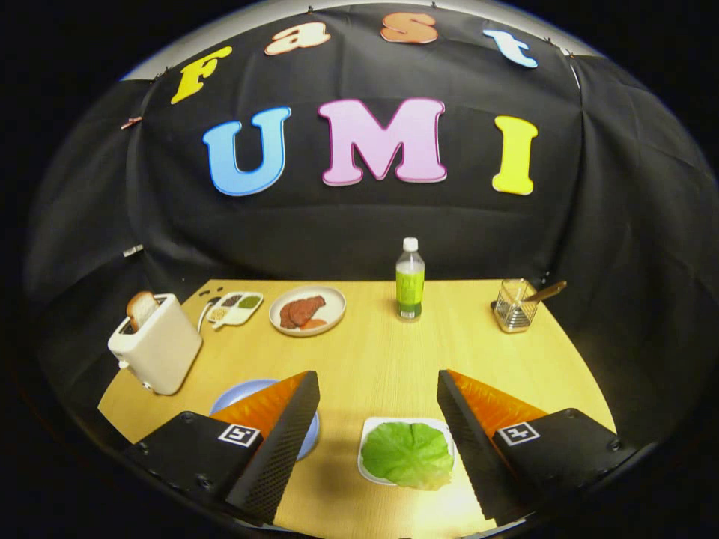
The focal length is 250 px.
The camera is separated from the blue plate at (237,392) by 34 cm.
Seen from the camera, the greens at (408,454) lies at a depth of 24 cm.
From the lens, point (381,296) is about 67 cm away.
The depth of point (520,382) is 33 cm.
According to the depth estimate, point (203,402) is 34 cm from the camera.
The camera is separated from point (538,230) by 65 cm.
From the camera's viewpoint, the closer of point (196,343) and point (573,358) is point (573,358).
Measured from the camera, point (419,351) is 45 cm away.
